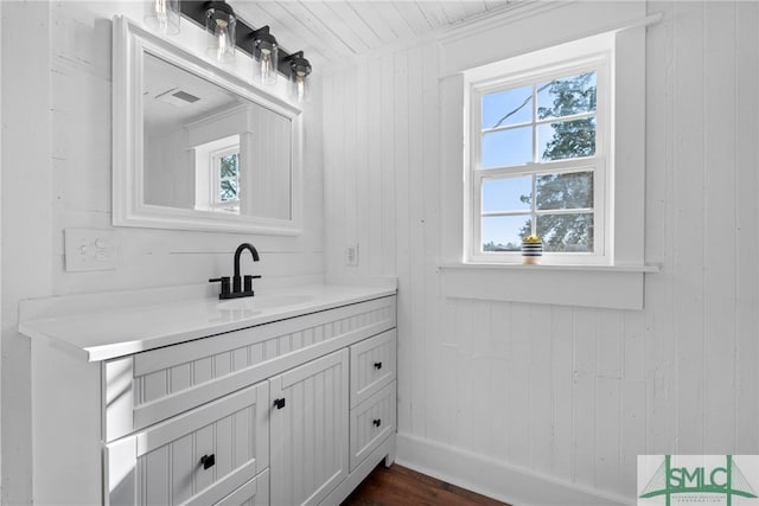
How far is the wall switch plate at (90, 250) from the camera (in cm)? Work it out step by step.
Endpoints: (63, 250), (117, 250)
Physical span ≈ 17.8 cm
Span in pixels = 117 - 63 = 54 px
Focal length ≈ 350 px
Distance from the camera = focal length × physical span / span in pixels = 350 × 17.8 / 54 = 115.4 cm
